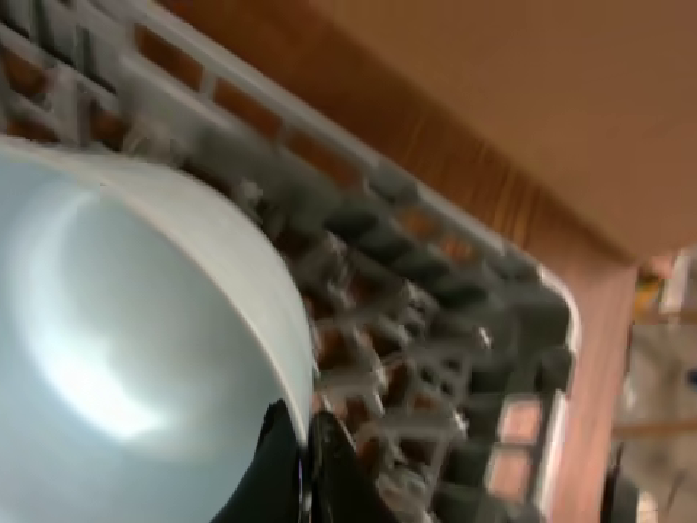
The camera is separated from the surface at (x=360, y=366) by 33 cm.
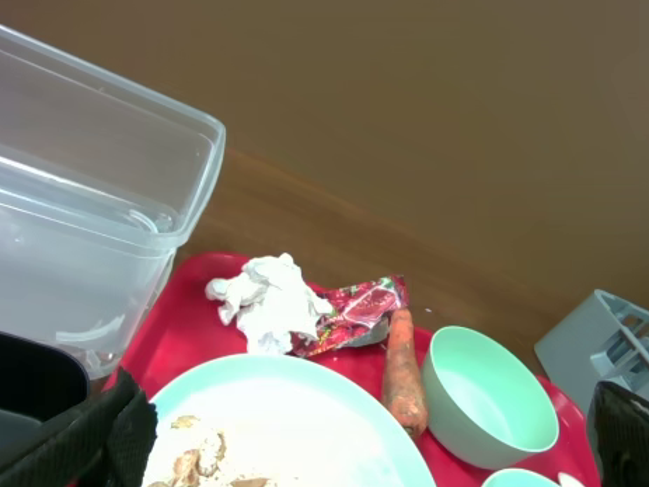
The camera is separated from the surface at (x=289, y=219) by 53 cm.
